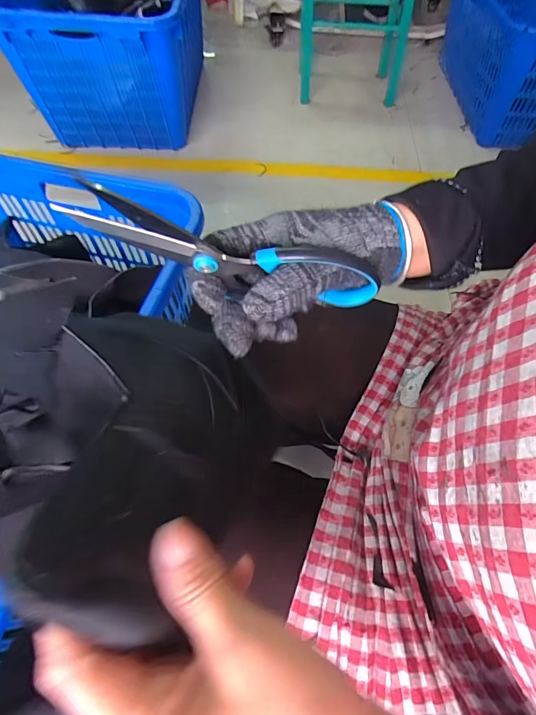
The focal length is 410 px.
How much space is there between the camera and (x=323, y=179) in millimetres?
1389

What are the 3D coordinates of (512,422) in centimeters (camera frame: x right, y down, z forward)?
(11.4, 2.9, 17.8)

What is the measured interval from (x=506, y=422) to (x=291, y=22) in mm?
2087

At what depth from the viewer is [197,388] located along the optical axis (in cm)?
27.4

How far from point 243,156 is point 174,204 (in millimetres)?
979

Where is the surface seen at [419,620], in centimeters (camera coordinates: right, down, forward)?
(11.7, 19.7, 30.7)

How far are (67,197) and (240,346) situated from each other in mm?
643

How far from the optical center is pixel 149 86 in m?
1.205

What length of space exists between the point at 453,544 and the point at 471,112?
1.630 metres

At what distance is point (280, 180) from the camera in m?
1.357

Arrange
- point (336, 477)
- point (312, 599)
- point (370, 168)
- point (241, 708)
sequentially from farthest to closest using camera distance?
point (370, 168)
point (336, 477)
point (312, 599)
point (241, 708)

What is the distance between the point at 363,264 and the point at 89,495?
196mm

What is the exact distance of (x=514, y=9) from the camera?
1.476 m

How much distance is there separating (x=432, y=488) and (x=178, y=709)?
15.7cm

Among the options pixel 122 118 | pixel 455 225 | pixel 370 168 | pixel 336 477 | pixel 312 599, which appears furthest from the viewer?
pixel 370 168

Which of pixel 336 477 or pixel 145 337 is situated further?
pixel 336 477

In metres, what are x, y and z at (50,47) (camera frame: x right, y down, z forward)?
(-0.544, -0.796, 1.096)

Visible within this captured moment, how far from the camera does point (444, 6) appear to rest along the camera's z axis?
190.8 cm

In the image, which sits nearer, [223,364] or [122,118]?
[223,364]

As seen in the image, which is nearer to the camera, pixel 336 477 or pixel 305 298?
pixel 305 298

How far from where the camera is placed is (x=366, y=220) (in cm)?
26.6

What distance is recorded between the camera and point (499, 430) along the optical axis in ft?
0.603

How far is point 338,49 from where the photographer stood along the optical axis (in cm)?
166.5
